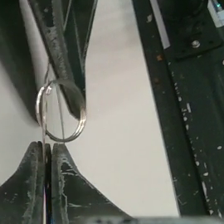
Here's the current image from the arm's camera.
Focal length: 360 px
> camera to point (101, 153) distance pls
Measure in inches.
The z-distance from the camera to point (101, 153) is 20.8 in.
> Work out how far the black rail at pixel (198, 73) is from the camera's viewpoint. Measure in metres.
The distance from the camera to the black rail at pixel (198, 73) is 0.539 m.
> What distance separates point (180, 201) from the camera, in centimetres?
Along the camera's viewing axis, point (180, 201) is 46.0 cm out.
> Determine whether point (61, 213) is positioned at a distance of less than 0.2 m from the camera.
yep
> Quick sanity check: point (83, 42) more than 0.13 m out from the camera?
yep
